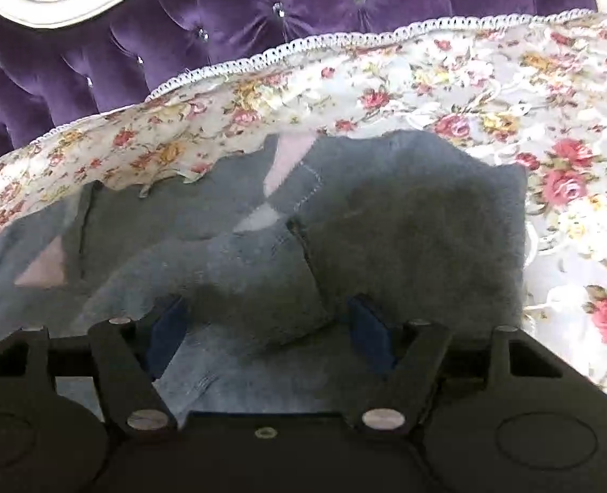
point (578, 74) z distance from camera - 22.0 centimetres
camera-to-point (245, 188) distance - 23.3 centimetres
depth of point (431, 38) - 29.3 centimetres
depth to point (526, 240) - 15.7 centimetres
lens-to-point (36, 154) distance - 40.0 centimetres
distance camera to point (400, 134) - 21.0 centimetres
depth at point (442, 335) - 9.0 centimetres
